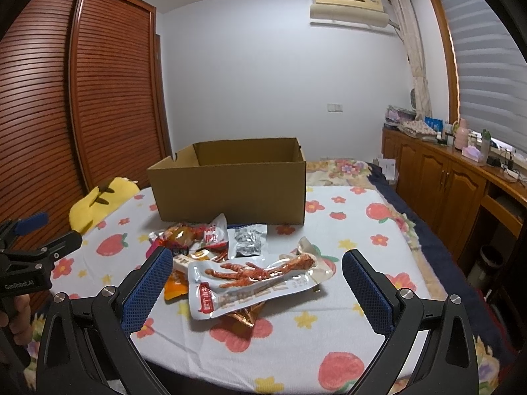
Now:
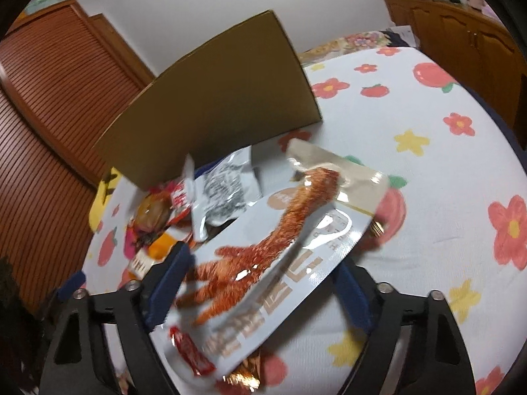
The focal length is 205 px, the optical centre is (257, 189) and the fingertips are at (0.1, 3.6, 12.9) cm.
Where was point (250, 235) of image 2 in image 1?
[263, 264]
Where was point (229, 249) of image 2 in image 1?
[252, 265]
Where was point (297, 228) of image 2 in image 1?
[285, 271]
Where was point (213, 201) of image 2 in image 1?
[244, 243]
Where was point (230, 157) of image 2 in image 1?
[254, 226]
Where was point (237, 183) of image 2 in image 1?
[258, 240]
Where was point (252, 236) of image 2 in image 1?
[264, 265]
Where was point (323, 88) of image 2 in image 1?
[308, 205]
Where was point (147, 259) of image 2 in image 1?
[190, 259]
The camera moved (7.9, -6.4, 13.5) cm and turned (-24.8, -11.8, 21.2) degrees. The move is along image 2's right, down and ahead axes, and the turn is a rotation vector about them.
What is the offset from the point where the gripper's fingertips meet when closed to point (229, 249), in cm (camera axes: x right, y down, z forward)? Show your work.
Same point in image 1: (252, 265)
Lens distortion: small
Corrected for the turn = (252, 265) rotated by (24.8, 11.8, -21.2) degrees = (304, 164)
Shift in y = 164 - 249 = -85 px
Pixels from centre = 164 - 189 = -25 px
Depth = (focal length · move down - pixels from centre · move ahead) / shift = (205 · (-6.4) - (-25) · 13.5) / (-85) = (-1312 - (-337.5)) / (-85) = -974.5 / (-85) = 11.5 cm
Right of the camera ≈ -1.6 cm
Down from the camera ≈ 3.5 cm
From the fingertips = (right, down, depth) - fingertips = (-1.6, 3.5, 11.5) - (0.1, 3.6, 12.9) = (-1.7, -0.1, -1.4) cm
Between the fingers? yes
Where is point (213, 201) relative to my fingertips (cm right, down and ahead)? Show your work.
Same point in image 1: (244, 243)
Lens distortion: small
Corrected for the turn = (244, 243) rotated by (24.8, 11.8, -21.2) degrees = (290, 148)
Shift in x = 290 - 213 = 77 px
Pixels from centre = 290 - 257 = 33 px
Depth = (focal length · move right - pixels from centre · move ahead) / shift = (205 · 7.9 - 33 · 13.5) / 77 = (1619.5 - 445.5) / 77 = 1174 / 77 = 15.2 cm
Right of the camera = (x - centre x) · depth / focal length = (213 - 257) · 15.2 / 205 = -3.3 cm
Down from the camera = (y - centre y) · depth / focal length = (201 - 189) · 15.2 / 205 = 0.9 cm
From the fingertips = (right, down, depth) - fingertips = (-3.3, 0.9, 15.2) - (0.1, 3.6, 12.9) = (-3.4, -2.7, 2.3) cm
Between the fingers? no
